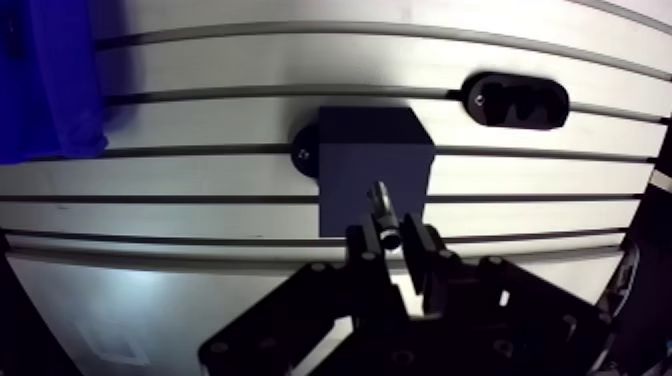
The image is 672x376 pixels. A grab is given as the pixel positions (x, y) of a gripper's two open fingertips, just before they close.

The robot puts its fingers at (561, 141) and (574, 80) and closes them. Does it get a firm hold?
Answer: No

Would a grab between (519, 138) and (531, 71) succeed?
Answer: Yes

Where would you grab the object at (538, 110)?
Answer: [[513, 136], [525, 71]]

